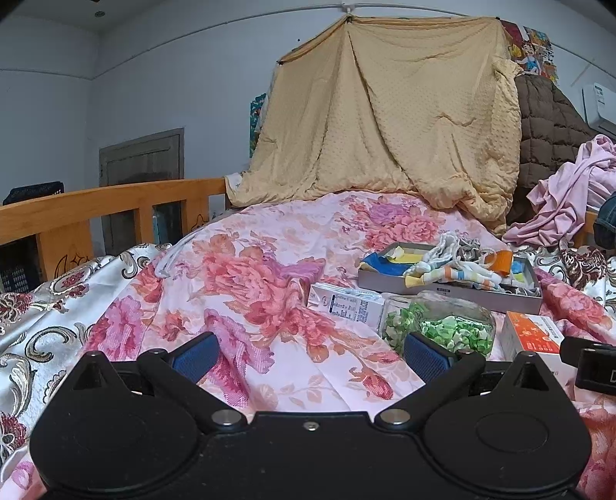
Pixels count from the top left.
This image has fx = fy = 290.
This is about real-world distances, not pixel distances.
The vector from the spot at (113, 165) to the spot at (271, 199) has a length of 165.1 centimetres.
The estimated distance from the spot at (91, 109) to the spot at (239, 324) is 261.9 centimetres.
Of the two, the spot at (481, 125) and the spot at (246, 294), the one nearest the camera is the spot at (246, 294).
